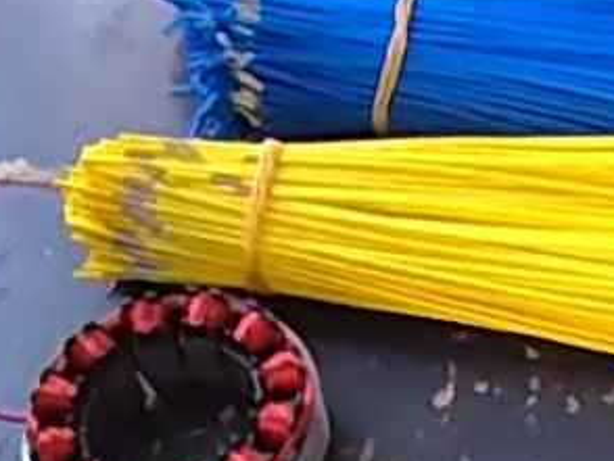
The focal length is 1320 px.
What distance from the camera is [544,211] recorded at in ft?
1.441

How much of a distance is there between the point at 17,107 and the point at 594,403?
28.0 centimetres

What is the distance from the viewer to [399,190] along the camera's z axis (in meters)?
0.449

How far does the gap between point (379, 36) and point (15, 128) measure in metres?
0.160

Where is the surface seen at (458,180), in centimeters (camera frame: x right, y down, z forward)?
(5.2, -1.7, 45.0)

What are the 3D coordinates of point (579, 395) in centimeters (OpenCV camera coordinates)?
(8.7, 5.3, 41.9)

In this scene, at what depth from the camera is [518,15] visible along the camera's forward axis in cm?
50.4

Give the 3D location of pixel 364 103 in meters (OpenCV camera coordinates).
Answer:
(0.021, -0.047, 0.494)

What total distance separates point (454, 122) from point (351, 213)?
6.9 cm

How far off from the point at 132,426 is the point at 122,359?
2.3 centimetres

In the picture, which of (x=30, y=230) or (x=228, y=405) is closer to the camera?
(x=228, y=405)

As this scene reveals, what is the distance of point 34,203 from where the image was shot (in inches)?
20.21

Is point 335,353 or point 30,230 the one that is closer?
point 335,353

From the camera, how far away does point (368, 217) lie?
0.443 m

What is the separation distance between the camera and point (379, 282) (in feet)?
1.440

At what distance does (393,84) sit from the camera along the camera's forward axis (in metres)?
0.484

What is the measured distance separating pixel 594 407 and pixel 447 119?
0.421 feet

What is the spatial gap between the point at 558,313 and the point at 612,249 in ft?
0.092

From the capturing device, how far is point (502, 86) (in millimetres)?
478

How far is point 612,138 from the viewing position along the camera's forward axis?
1.493 ft
